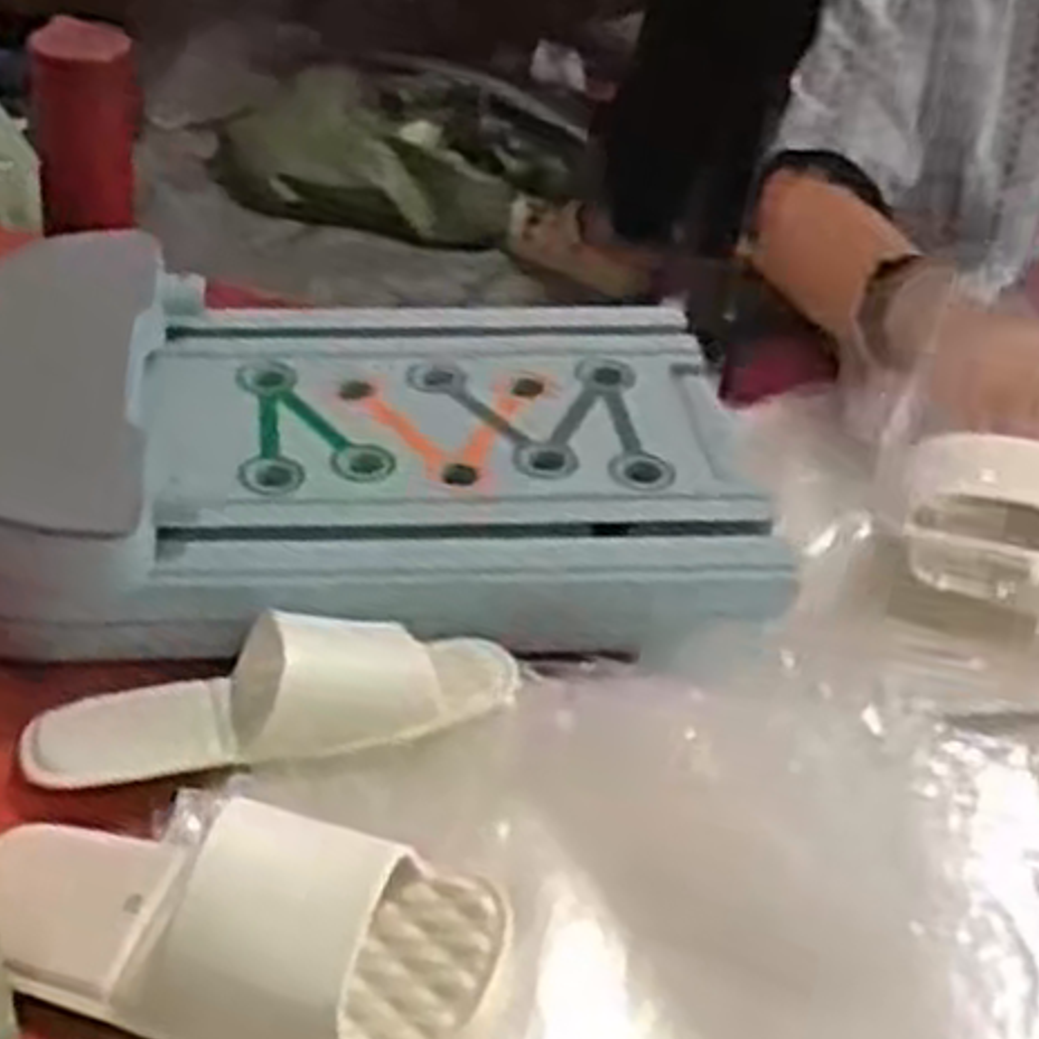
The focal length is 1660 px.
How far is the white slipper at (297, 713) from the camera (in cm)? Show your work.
Opposite edges: (26, 725), (518, 665)
Real size parallel to the image plane ~ 25.4 cm
Apparent size = sqrt((518 - 26)**2 + (725 - 665)**2) = 496 px
Depth = focal length * real size / apparent size = 1660 * 25.4 / 496 = 85.0 cm
